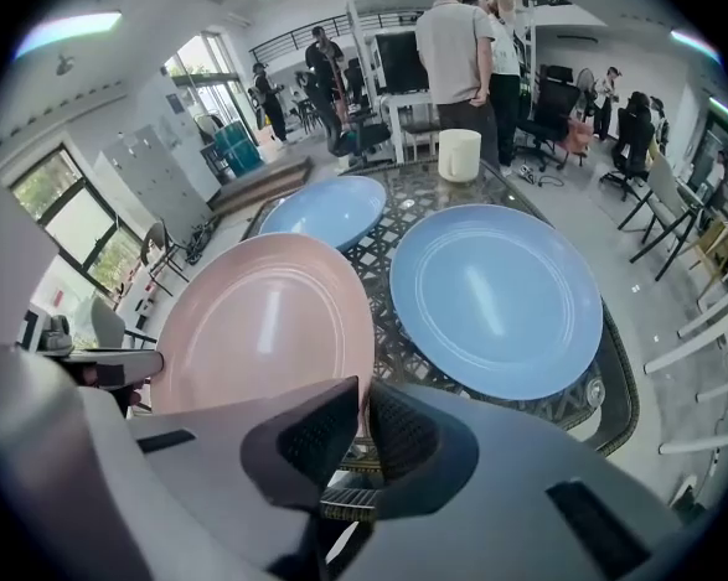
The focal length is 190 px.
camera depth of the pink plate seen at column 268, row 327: 16.0 cm
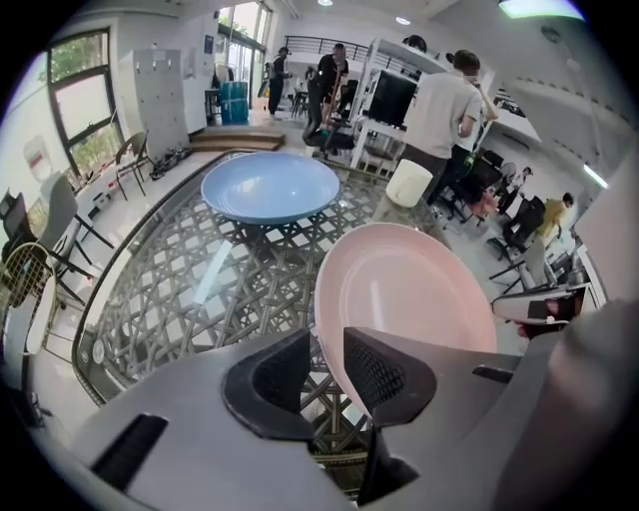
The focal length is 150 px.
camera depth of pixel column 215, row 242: 19.5 cm
